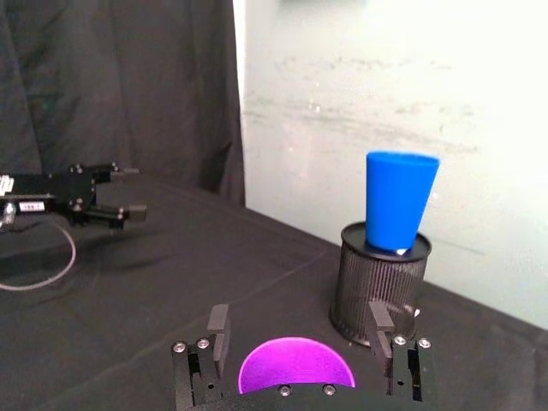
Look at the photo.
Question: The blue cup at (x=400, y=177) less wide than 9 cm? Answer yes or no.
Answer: Yes

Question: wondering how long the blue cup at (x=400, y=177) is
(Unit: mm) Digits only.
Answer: 94

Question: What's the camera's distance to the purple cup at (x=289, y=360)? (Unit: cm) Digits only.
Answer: 20.8

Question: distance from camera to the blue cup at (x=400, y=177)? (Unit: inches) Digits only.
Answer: 11.0

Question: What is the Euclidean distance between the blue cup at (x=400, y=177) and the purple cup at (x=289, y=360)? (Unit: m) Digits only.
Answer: 0.168

